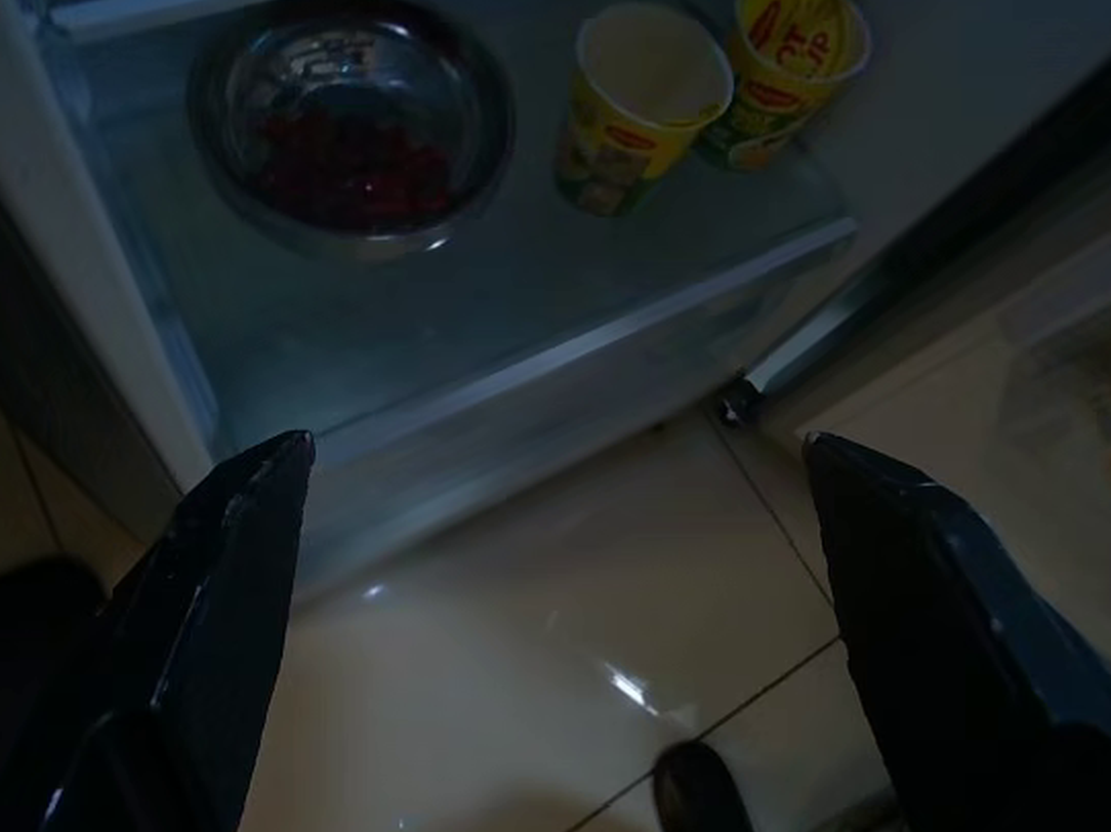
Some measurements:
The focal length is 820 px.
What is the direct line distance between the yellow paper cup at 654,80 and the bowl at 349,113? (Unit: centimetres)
approx 18.0cm
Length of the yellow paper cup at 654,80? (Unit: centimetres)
Around 11.6cm long.
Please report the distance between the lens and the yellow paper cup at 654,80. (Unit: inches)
Roughly 19.1in from the viewpoint.
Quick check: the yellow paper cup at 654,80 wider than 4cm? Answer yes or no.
Yes
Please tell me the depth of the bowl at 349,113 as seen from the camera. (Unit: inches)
About 18.4in.
